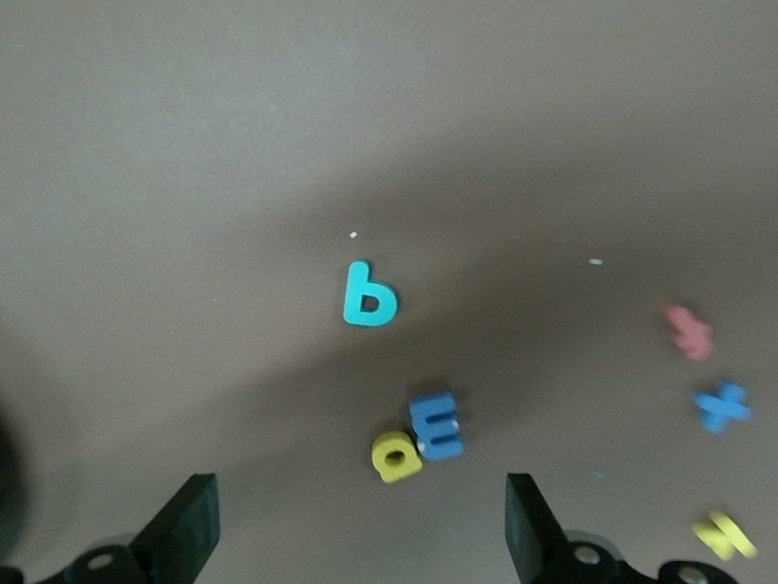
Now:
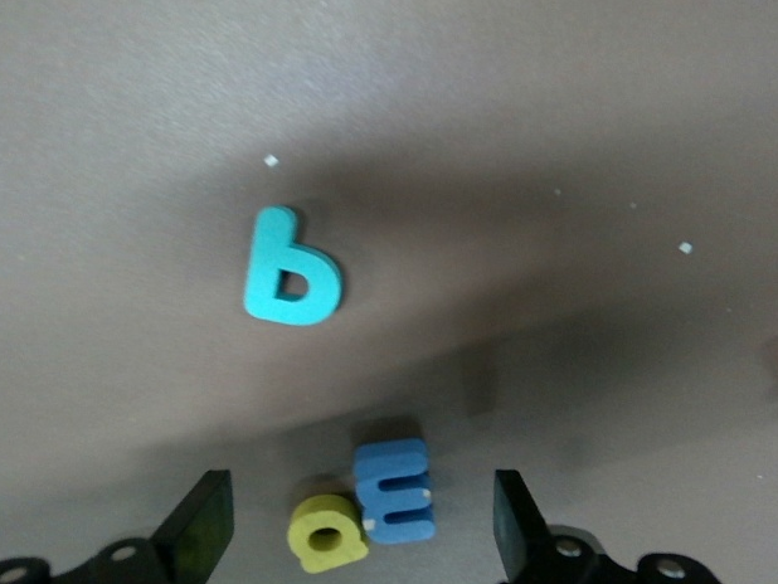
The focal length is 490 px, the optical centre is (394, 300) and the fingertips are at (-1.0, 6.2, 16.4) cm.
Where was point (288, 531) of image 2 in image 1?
[372, 454]
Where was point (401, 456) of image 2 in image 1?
[438, 400]
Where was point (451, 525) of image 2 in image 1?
[473, 445]
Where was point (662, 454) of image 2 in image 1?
[602, 387]
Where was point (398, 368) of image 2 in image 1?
[432, 346]
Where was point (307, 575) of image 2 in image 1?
[385, 485]
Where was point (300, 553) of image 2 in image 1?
[379, 468]
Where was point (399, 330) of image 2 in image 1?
[431, 324]
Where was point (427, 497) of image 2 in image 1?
[456, 427]
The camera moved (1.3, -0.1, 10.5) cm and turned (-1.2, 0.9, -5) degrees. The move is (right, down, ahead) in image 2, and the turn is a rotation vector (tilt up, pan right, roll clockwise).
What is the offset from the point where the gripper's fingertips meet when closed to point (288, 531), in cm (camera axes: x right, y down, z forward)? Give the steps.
In image 1: (372, 454)
Lens distortion: small
Without the rotation = (372, 454) rotated by (1.2, -0.9, 5) degrees = (352, 440)
Shift in y = 440 - 531 = -91 px
Pixels from centre = 440 - 300 = 140 px
Depth = (focal length · move down - pixels from centre · move ahead) / shift = (490 · (-0.1) - 140 · 10.5) / (-91) = (-49 - 1470) / (-91) = -1519 / (-91) = 16.7 cm
Right of the camera = (x - centre x) · depth / focal length = (288 - 394) · 16.7 / 490 = -3.6 cm
Down from the camera = (y - centre y) · depth / focal length = (531 - 300) · 16.7 / 490 = 7.9 cm
Offset = (right, down, depth) - fingertips = (-3.6, 7.9, 16.7) - (-1.0, 6.2, 16.4) = (-2.6, 1.7, 0.3) cm
Would closing now pinch that exact spot? maybe
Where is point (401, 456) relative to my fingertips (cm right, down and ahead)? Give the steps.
In image 1: (438, 400)
Lens distortion: small
Without the rotation = (438, 400) rotated by (1.2, -0.9, 5) degrees = (422, 392)
Shift in y = 392 - 456 = -64 px
Pixels from centre = 392 - 300 = 92 px
Depth = (focal length · move down - pixels from centre · move ahead) / shift = (490 · (-0.1) - 92 · 10.5) / (-64) = (-49 - 966) / (-64) = -1015 / (-64) = 15.9 cm
Right of the camera = (x - centre x) · depth / focal length = (401 - 394) · 15.9 / 490 = 0.2 cm
Down from the camera = (y - centre y) · depth / focal length = (456 - 300) · 15.9 / 490 = 5.1 cm
Offset = (right, down, depth) - fingertips = (0.2, 5.1, 15.9) - (-1.0, 6.2, 16.4) = (1.2, -1.1, -0.5) cm
Would closing now pinch that exact spot? maybe
